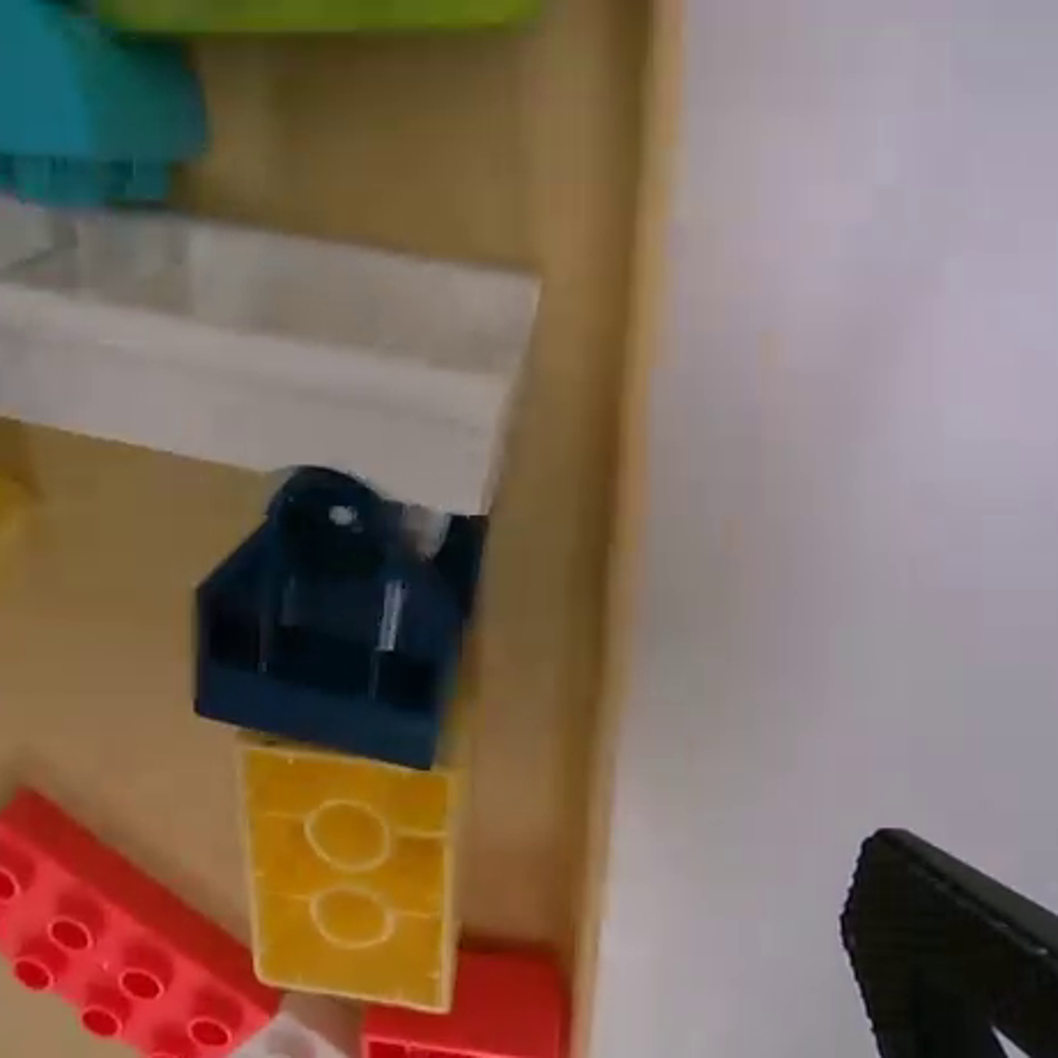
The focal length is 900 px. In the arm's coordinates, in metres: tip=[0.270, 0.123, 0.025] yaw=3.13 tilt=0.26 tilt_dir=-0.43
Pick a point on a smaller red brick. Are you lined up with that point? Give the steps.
Smaller red brick: at (465, 1033)
Going straight down, the gripper lands at: (471, 729)
Offset right in the image ≈ 0.000 m
Offset up in the image ≈ -0.059 m
Image right, in the arm's axes = (cos(yaw), sin(yaw)) = (cos(3.13), sin(3.13)) = (-1.000, 0.012)
Image up, in the arm's axes = (-sin(yaw), cos(yaw)) = (-0.012, -1.000)
Move = offset right * image right + offset up * image up = 0.000 * (-1.000, 0.012) + (-0.059) * (-0.012, -1.000) = (0.001, 0.059) m
Goal = tip + move = (0.270, 0.123) + (0.001, 0.059) = (0.271, 0.182) m
Length of the move = sqrt(0.001^2 + 0.059^2) = 0.059 m
Lined up (within 0.02 m)? 0.059 >= 0.02, so no
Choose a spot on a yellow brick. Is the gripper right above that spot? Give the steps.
Yellow brick: at (350, 886)
Going straight down, the gripper lands at: (471, 729)
Offset right in the image ≈ -0.018 m
Offset up in the image ≈ -0.028 m
Image right, in the arm's axes = (cos(yaw), sin(yaw)) = (cos(3.13), sin(3.13)) = (-1.000, 0.012)
Image up, in the arm's axes = (-sin(yaw), cos(yaw)) = (-0.012, -1.000)
Move = offset right * image right + offset up * image up = -0.018 * (-1.000, 0.012) + (-0.028) * (-0.012, -1.000) = (0.018, 0.028) m
Goal = tip + move = (0.270, 0.123) + (0.018, 0.028) = (0.288, 0.151) m
Length of the move = sqrt(0.018^2 + 0.028^2) = 0.033 m
Lined up (within 0.02 m)? 0.033 >= 0.02, so no
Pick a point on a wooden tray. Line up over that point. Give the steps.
Wooden tray: at (612, 670)
Going straight down, the gripper lands at: (471, 729)
Offset right in the image ≈ 0.018 m
Offset up in the image ≈ 0.002 m
Image right, in the arm's axes = (cos(yaw), sin(yaw)) = (cos(3.13), sin(3.13)) = (-1.000, 0.012)
Image up, in the arm's axes = (-sin(yaw), cos(yaw)) = (-0.012, -1.000)
Move = offset right * image right + offset up * image up = 0.018 * (-1.000, 0.012) + 0.002 * (-0.012, -1.000) = (-0.018, -0.002) m
Goal = tip + move = (0.270, 0.123) + (-0.018, -0.002) = (0.252, 0.121) m
Length of the move = sqrt((-0.018)^2 + (-0.002)^2) = 0.018 m
Lined up to begin with (within 0.02 m)? 0.018 < 0.02, so yes
